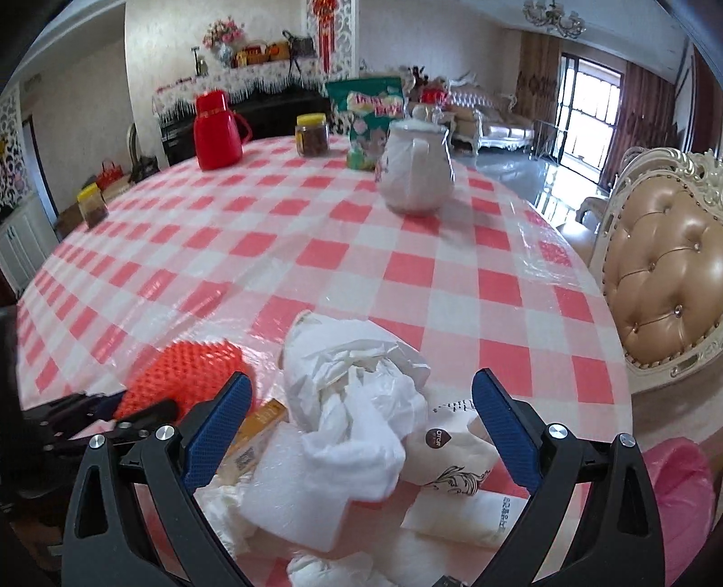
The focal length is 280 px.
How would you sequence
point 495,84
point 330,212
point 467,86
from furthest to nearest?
1. point 495,84
2. point 467,86
3. point 330,212

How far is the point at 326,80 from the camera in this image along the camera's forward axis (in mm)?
2047

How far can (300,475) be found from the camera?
11.9cm

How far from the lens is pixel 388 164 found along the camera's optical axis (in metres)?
0.376

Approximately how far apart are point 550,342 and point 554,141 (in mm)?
5511

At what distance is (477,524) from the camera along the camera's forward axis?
0.116 metres

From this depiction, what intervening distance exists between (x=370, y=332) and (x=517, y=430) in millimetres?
89

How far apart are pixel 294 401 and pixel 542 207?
324.4 centimetres

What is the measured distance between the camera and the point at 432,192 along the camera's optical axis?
38.1 centimetres

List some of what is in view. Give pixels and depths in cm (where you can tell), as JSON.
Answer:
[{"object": "pink bag", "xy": [678, 497]}, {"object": "paper cup", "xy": [452, 469], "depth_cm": 13.4}, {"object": "yellow carton", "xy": [258, 428], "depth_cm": 15.6}]

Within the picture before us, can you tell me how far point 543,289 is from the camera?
30.5 centimetres

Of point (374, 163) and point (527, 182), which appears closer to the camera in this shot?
point (374, 163)

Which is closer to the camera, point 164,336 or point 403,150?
point 164,336

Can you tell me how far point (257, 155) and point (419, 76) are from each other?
132.74 inches

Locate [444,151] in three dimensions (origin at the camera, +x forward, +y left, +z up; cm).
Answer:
(35.9, -11.8, 21.7)

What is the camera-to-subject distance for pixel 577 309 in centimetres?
27.9

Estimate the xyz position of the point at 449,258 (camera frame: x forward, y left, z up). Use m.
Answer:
(0.347, -0.110, 0.052)

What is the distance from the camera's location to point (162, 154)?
169.2cm
